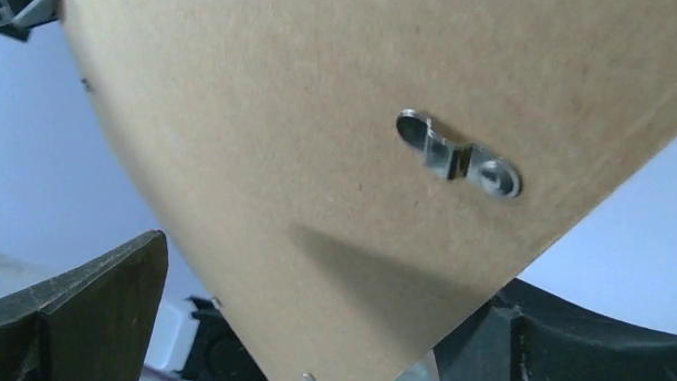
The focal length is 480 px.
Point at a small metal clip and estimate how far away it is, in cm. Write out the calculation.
Pixel: (467, 161)
Edge pixels: (396, 126), (519, 193)
Apparent size = √((519 - 396)² + (193 - 126)²) = 140 px
True size ≈ 2.6 cm
Depth = focal length × true size / apparent size = 480 × 2.6 / 140 = 8.9 cm
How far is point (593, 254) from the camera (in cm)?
28.1
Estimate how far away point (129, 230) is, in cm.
69.8
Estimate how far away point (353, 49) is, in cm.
9.3
